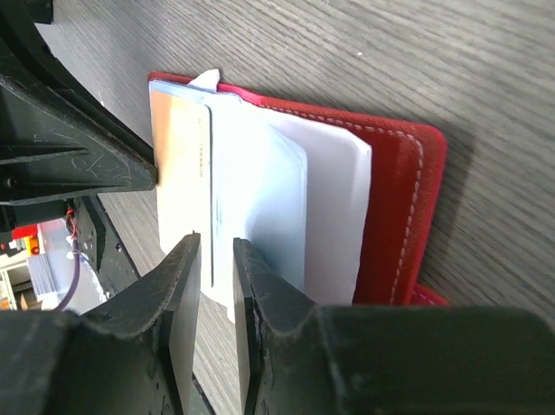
In this picture, the red cover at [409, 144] is left of the gripper or right?
a: left b: right
b: right

